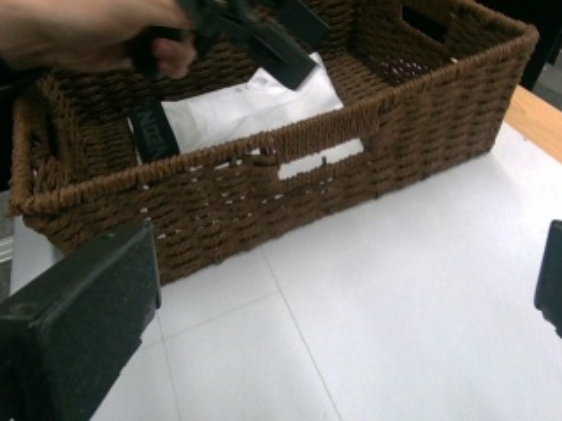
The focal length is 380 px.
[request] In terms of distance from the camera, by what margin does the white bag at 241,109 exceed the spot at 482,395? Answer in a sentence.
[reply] Taking the spot at 482,395 as the reference, the white bag at 241,109 is farther away by 8.2 in.
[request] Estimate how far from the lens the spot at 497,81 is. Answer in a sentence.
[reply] The estimated depth of the spot at 497,81 from the camera is 11.8 in.
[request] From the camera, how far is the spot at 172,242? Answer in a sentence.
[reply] The distance from the camera to the spot at 172,242 is 11.2 in.
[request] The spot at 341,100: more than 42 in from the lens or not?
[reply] nope
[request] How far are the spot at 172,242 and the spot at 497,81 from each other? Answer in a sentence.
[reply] Between the spot at 172,242 and the spot at 497,81, the distance is 11.3 in.
